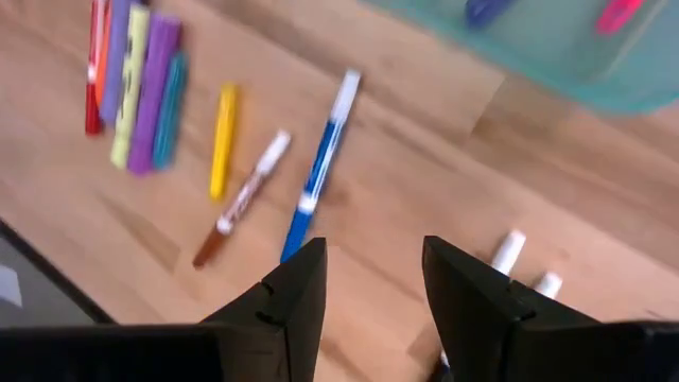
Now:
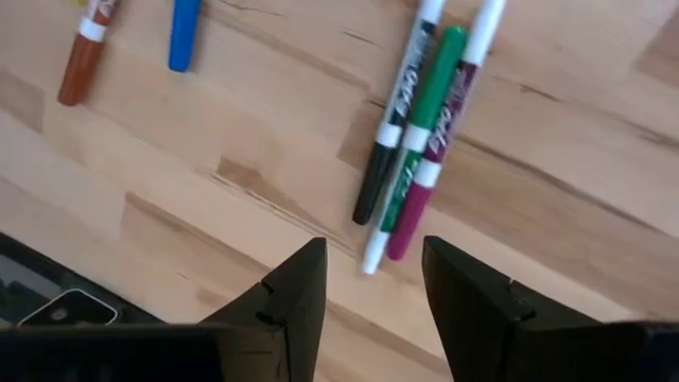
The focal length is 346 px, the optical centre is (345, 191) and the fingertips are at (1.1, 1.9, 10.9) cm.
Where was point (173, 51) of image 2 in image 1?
[288, 239]
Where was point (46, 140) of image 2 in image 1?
[174, 280]
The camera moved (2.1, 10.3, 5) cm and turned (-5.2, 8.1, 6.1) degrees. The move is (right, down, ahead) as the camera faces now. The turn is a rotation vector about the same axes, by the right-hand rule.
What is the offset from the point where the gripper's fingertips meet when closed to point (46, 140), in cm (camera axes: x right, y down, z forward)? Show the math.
Same point in image 1: (174, 280)
Lens distortion: small
Corrected for the turn = (174, 280) rotated by (5.2, -8.1, -6.1) degrees = (123, 274)
Parallax in y = 274 - 140 = 134 px
Pixels from centre = 274 - 191 = 83 px
Depth = (focal length · move down - pixels from centre · move ahead) / parallax = (346 · 10.3 - 83 · 5) / 134 = (3563.8 - 415) / 134 = 3148.8 / 134 = 23.5 cm
Right of the camera ≈ -20.7 cm
Down from the camera ≈ -3.5 cm
From the fingertips = (right, down, depth) - fingertips = (-20.7, -3.5, 23.5) - (1.1, 1.9, 10.9) = (-21.8, -5.4, 12.6) cm
Between the fingers? no
